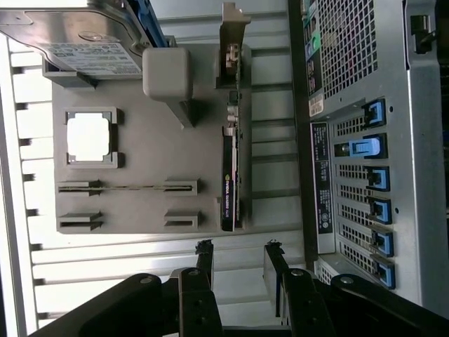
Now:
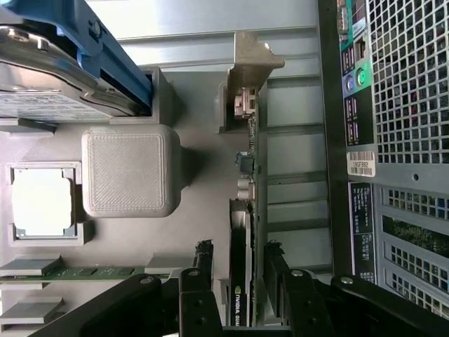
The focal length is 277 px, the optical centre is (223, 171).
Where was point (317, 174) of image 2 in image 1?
[289, 120]
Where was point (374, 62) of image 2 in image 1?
[321, 31]
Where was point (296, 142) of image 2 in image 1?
[273, 96]
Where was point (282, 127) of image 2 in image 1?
[263, 85]
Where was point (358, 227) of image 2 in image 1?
[317, 156]
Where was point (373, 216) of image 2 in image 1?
[328, 147]
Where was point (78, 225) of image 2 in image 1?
[114, 153]
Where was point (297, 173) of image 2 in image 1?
[274, 119]
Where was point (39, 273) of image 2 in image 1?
[87, 185]
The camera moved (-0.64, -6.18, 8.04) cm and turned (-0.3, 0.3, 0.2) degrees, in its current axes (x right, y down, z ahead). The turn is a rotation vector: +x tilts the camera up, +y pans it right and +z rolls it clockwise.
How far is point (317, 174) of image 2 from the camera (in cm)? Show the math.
In image 1: (289, 120)
Lens distortion: small
Without the rotation = (289, 120) rotated by (0.3, -0.3, -0.2) degrees = (287, 118)
Disparity in y = 118 - 174 = -56 px
Pixels from centre = 118 - 171 = -53 px
Depth = (focal length × move down - pixels from centre × move ahead) / disparity = (277 × (-6.18) - (-53) × 8.04) / (-56) = (-1711.86 - (-426.12)) / (-56) = -1285.74 / (-56) = 23.0 cm
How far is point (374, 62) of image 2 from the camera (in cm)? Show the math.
In image 1: (321, 31)
Lens distortion: small
Without the rotation = (321, 31) rotated by (0.3, -0.3, -0.2) degrees = (319, 29)
Disparity in x = 319 - 374 = -55 px
Pixels from centre = 319 - 223 = 96 px
Depth = (focal length × move right - pixels from centre × move ahead) / disparity = (277 × (-0.64) - 96 × 8.04) / (-55) = (-177.28 - 771.84) / (-55) = -949.12 / (-55) = 17.3 cm
